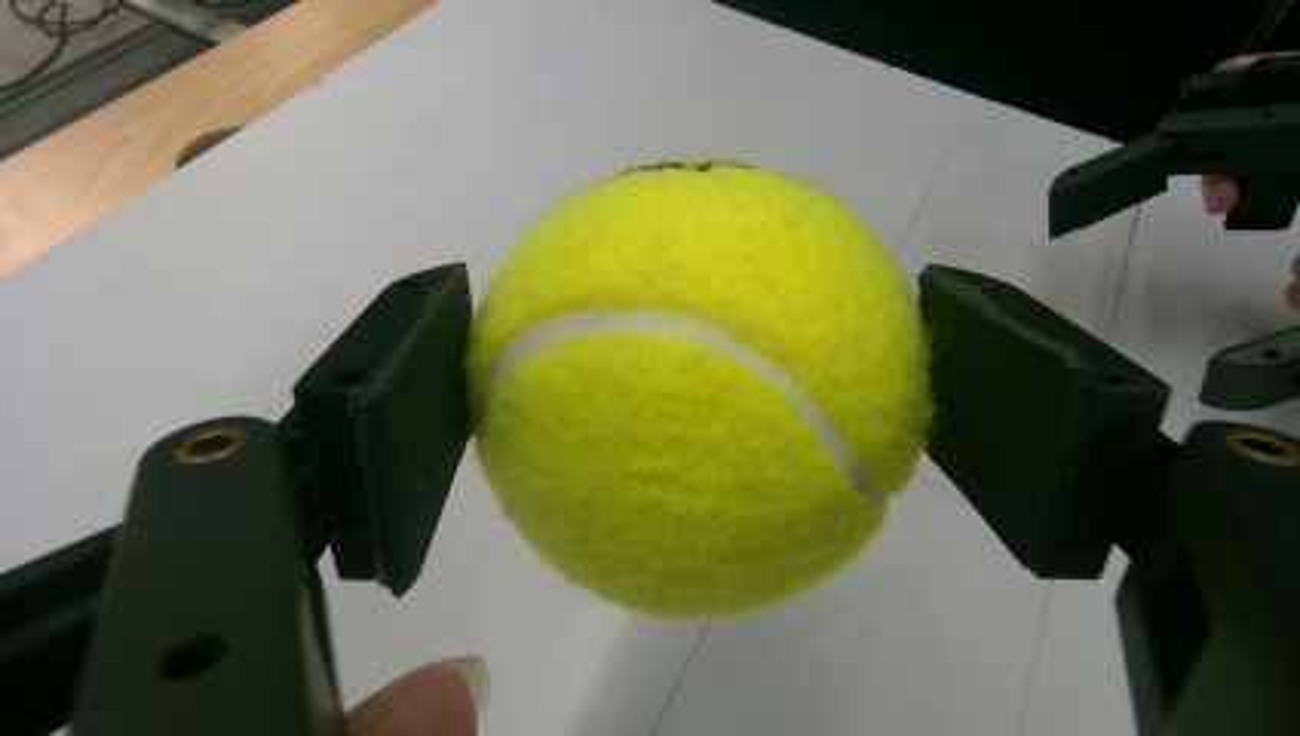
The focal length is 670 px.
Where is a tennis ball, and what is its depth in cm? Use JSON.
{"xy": [697, 384], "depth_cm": 6.5}
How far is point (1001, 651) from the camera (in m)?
0.205
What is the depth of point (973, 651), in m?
0.204
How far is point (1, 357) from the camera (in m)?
0.240
